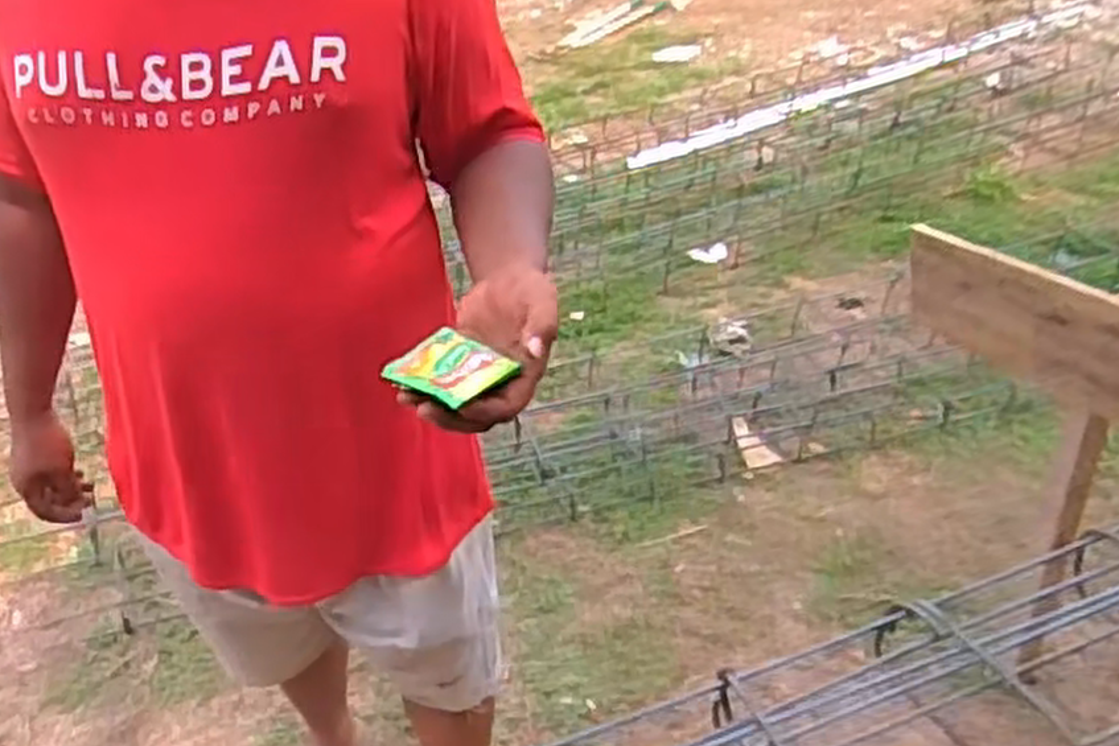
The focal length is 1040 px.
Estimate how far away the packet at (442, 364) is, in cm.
80.4
